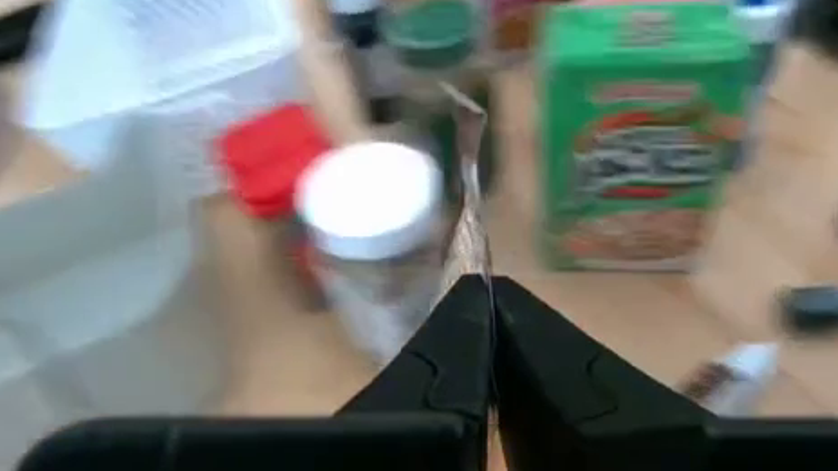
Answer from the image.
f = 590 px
[request] The green box less wide than 20 cm? Write 1 for yes and 0 for no.
[reply] 1
[request] Estimate how far from the lens the red-lidded jar at [271, 154] is. In cm, please. Tell me briefly.
[reply] Roughly 26.1 cm from the viewpoint.
[request] Give the depth of the white-lidded jar at [372, 219] relative to the camera. In cm, please. Answer in a sentence.
[reply] It's 19.3 cm away.
